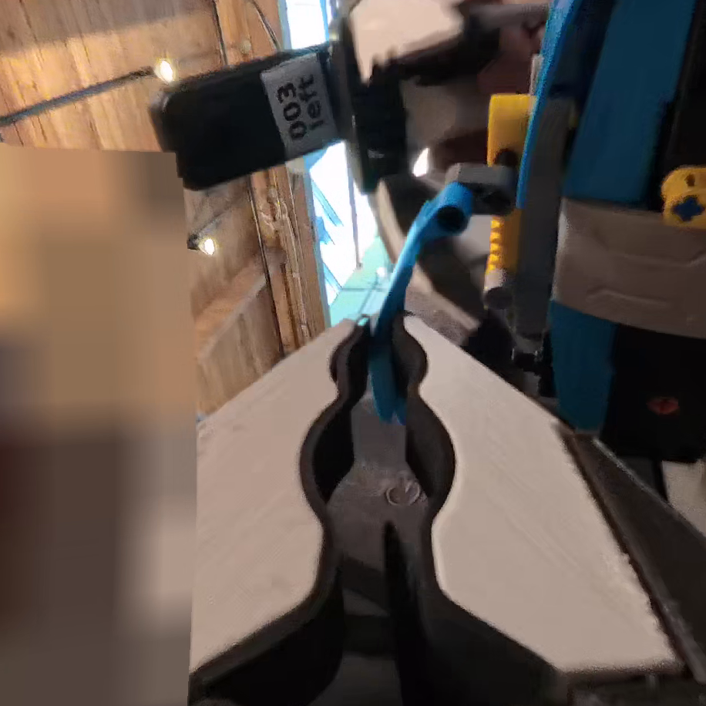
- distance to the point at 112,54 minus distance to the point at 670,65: 4.102 m
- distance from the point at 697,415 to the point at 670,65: 0.077 m
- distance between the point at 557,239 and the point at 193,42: 5.603 m
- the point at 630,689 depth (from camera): 0.059 m
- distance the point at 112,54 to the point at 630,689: 4.834 m
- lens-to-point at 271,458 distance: 0.091 m
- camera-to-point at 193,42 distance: 5.036 m
